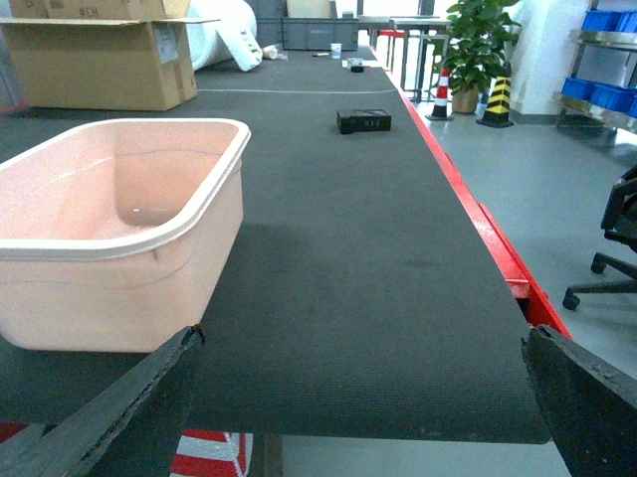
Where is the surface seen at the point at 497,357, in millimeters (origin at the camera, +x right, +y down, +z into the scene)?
(166, 106, 387)

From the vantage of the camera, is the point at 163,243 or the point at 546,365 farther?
the point at 163,243

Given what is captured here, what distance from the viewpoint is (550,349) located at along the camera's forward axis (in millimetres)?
88

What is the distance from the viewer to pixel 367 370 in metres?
0.380

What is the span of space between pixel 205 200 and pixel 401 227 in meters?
0.347

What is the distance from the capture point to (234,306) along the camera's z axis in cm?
44.7

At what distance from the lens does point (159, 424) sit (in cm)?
8.3

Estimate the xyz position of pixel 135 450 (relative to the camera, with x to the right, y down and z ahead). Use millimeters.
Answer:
(-36, 38, 76)

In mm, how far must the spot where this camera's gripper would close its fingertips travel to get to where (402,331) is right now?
329

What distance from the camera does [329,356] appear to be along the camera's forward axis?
0.391 m

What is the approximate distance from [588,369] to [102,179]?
0.604 m

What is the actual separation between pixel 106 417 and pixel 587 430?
92mm

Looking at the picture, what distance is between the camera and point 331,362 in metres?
0.386

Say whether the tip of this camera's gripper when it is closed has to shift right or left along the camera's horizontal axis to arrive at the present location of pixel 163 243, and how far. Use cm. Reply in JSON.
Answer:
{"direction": "left", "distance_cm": 12.7}

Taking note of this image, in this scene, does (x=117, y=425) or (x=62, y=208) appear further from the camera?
(x=62, y=208)

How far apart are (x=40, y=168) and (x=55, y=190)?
3.0 centimetres

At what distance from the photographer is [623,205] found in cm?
147.9

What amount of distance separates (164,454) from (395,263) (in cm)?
45.5

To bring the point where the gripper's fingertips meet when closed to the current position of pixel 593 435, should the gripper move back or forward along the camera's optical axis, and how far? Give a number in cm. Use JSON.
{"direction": "back", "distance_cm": 2.3}

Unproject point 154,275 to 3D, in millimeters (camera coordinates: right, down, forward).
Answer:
(-135, 22, 316)

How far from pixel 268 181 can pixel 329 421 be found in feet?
1.673

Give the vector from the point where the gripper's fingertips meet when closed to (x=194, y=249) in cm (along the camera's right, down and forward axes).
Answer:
(-12.5, -2.1, 25.4)

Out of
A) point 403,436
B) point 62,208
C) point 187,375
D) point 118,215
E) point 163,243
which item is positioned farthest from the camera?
point 118,215

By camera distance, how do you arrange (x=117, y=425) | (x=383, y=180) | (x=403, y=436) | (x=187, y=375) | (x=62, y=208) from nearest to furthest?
(x=117, y=425) < (x=187, y=375) < (x=403, y=436) < (x=62, y=208) < (x=383, y=180)

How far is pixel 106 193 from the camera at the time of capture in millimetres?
559

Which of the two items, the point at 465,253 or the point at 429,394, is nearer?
the point at 429,394

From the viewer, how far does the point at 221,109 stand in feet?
4.174
